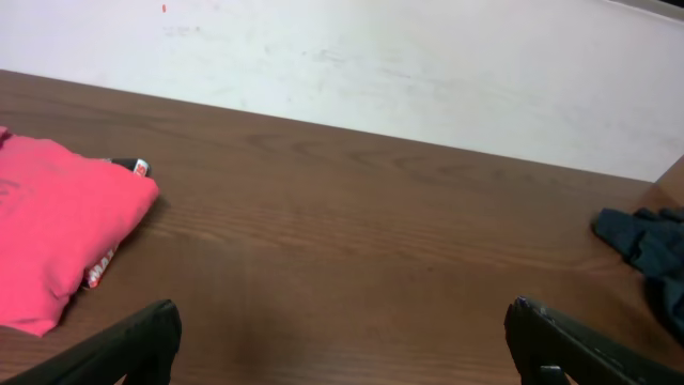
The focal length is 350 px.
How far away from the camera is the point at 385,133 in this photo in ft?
2.499

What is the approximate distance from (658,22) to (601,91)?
141 millimetres

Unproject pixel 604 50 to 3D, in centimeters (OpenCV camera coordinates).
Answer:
(51.2, -28.2, 67.9)

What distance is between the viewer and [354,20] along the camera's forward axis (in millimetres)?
611

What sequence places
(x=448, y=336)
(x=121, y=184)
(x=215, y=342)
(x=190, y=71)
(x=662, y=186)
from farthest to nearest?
(x=662, y=186) > (x=190, y=71) > (x=448, y=336) > (x=121, y=184) > (x=215, y=342)

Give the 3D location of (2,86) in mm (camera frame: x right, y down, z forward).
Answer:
(-582, -182, 584)

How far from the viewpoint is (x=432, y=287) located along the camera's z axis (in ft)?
1.577

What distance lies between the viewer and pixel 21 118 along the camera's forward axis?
535 millimetres

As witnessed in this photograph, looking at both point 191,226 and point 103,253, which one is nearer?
point 103,253

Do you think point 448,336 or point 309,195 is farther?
point 309,195

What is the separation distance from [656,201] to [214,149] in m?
1.047

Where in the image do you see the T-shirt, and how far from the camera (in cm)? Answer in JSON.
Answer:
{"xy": [53, 231], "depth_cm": 33.1}

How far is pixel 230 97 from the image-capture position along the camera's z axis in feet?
2.239

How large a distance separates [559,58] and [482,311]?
0.534m

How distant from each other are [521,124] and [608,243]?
11.71 inches

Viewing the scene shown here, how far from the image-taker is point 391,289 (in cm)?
46.0

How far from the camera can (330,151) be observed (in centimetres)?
67.4

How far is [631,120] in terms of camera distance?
2.586 ft
